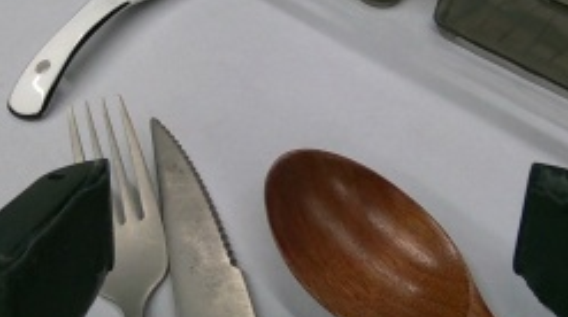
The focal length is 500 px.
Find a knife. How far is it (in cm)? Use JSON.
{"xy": [215, 311], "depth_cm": 13.7}
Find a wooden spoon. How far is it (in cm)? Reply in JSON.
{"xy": [371, 256], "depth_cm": 13.5}
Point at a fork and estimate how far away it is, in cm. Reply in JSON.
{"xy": [136, 274], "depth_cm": 14.4}
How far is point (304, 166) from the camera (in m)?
0.15
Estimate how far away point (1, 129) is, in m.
0.19
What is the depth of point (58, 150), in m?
0.18
